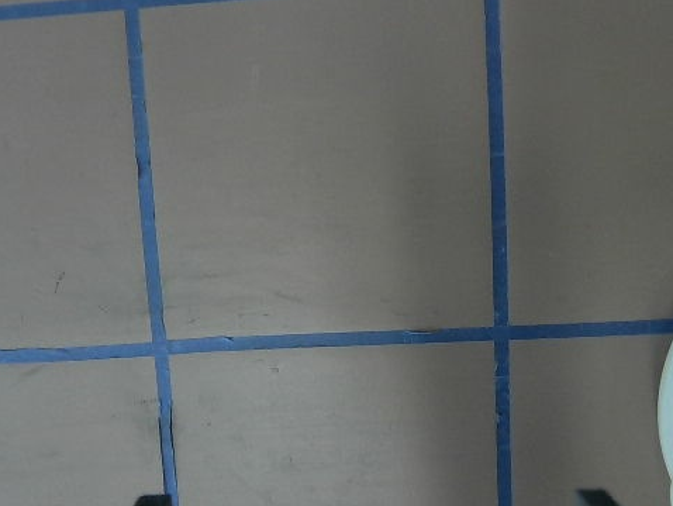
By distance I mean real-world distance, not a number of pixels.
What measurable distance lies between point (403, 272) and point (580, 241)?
120 mm

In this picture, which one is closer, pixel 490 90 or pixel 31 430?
pixel 490 90

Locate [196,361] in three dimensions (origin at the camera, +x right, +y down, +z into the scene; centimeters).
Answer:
(-10.0, 7.7, 45.9)

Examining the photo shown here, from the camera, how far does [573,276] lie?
443mm

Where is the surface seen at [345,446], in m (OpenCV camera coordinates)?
(0.006, 0.137, 0.460)

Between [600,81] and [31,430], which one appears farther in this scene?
[31,430]

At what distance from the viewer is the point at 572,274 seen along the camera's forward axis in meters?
0.44

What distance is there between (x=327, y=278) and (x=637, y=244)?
0.683ft

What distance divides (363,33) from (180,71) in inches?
4.96

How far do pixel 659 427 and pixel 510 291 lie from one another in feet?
0.42

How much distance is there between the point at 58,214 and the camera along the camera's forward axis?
455 millimetres

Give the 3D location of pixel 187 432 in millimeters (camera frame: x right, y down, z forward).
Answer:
(-107, 129, 464)

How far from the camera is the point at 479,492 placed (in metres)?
0.46

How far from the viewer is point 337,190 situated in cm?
44.5

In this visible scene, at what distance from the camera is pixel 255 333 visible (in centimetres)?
45.6

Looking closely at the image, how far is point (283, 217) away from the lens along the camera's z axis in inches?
17.65

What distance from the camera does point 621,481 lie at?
0.45m

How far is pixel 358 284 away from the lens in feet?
1.48

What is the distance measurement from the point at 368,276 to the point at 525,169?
0.13 m

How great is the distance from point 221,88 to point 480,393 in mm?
275
